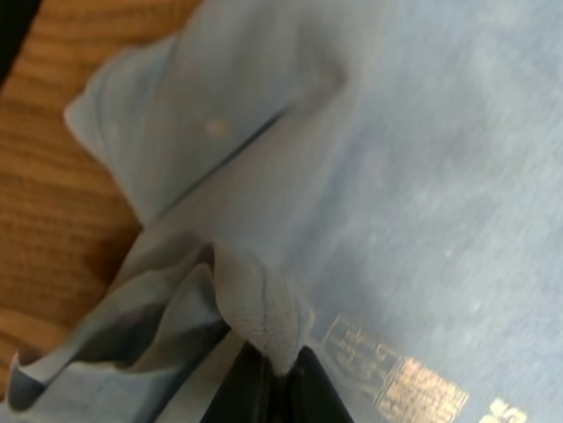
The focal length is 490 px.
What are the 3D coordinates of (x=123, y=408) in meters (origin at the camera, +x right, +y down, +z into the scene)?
(-0.046, 0.057, 0.143)

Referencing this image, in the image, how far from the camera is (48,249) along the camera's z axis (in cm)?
14.6

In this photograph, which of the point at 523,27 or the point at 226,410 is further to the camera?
the point at 523,27

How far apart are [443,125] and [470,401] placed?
0.283 feet

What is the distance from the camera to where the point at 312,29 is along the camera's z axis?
0.441 feet

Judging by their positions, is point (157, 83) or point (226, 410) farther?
point (157, 83)

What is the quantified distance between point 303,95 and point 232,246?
0.048 metres

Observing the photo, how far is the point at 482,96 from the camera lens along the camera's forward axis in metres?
0.141

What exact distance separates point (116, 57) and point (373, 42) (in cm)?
7.4

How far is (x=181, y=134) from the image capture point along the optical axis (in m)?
0.139

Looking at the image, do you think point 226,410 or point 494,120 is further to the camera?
point 494,120

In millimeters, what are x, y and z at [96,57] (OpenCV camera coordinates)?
(-54, -44, 139)

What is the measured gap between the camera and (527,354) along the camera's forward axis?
5.98 inches

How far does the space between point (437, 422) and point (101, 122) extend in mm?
137

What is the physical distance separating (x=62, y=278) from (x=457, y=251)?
0.120 metres

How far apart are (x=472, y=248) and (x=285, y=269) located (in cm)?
5.7

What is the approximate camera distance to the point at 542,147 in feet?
0.472

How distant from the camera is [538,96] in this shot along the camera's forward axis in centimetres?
14.2

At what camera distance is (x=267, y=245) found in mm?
142

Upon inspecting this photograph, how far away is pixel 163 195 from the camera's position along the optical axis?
14.3 centimetres

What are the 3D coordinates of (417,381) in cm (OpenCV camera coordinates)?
(4.2, 5.3, 15.2)
